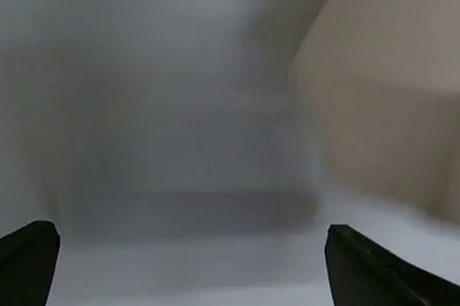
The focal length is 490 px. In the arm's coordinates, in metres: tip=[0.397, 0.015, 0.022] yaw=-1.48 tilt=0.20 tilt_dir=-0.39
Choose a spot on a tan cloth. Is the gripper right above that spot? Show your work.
Tan cloth: at (456, 60)
Going straight down, the gripper lands at: (186, 214)
Gap right in the picture ≈ 0.069 m
Gap up in the picture ≈ 0.052 m
Picture right, in the arm's axes = (cos(yaw), sin(yaw)) = (cos(-1.48), sin(-1.48)) = (0.091, -0.996)
Picture up, in the arm's axes = (-sin(yaw), cos(yaw)) = (0.996, 0.091)
Move = gap right · picture right + gap up · picture up = 0.069 · (0.091, -0.996) + 0.052 · (0.996, 0.091) = (0.058, -0.064) m
Target = tip + move = (0.397, 0.015) + (0.058, -0.064) = (0.455, -0.049) m
Length of the move = √(0.058² + (-0.064)²) = 0.086 m
Lined up (within 0.02 m)? 0.086 ≥ 0.02, so no
